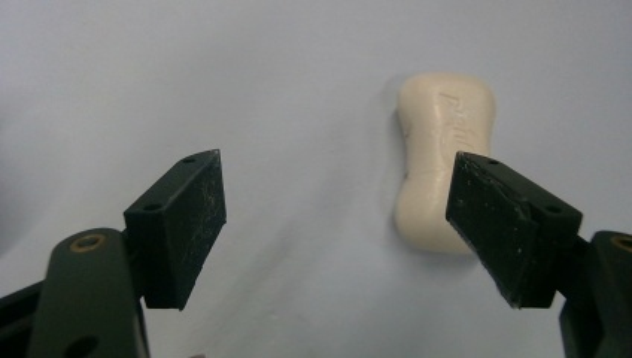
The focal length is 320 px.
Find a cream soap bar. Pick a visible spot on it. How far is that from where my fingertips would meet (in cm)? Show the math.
Where the fingertips would meet: pixel (330, 165), depth ≈ 10.8 cm
Cream soap bar: pixel (444, 160), depth ≈ 15.2 cm
Forward = object depth − fingertip depth = 15.2 − 10.8 = 4.4 cm
Right of the fingertips ≈ 5.6 cm
Down from the fingertips ≈ -0.4 cm
Straight-line distance = √(forward² + right² + down²) = √(4.4² + 5.6² + (-0.4)²) = 7.1 cm
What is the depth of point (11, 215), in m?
0.167
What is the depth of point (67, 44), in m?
0.195
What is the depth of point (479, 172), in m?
0.092
